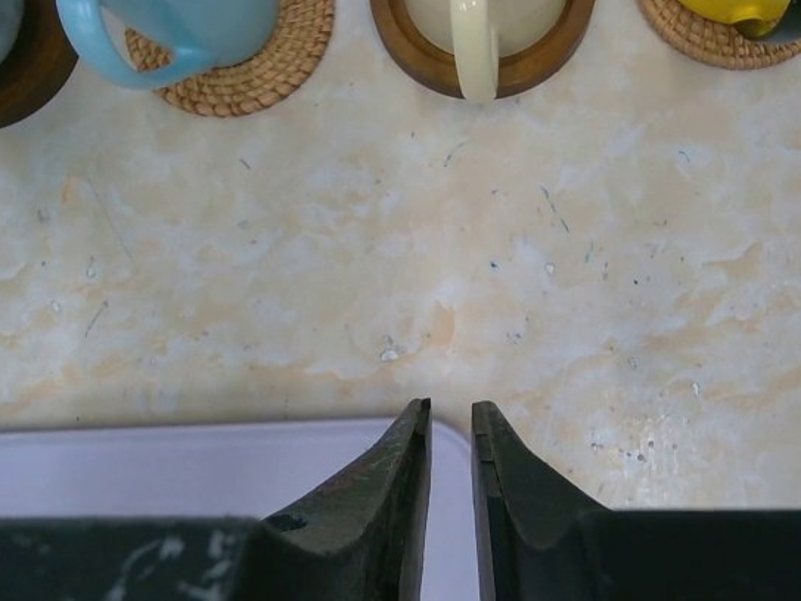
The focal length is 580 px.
1. Check whether the yellow cup at (766, 8) lies right of the TCP. Answer yes or no.
Yes.
2. pointing line of jaws within 0.045 metres of the woven coaster at (241, 89)
Answer yes or no.
No.
3. Tell me which way, left or right, the TCP should go for the brown coaster at (425, 62).
Left.
4. How far ahead, along the approach direction, is the brown coaster at (425, 62) from the gripper fingers?
0.191 metres.
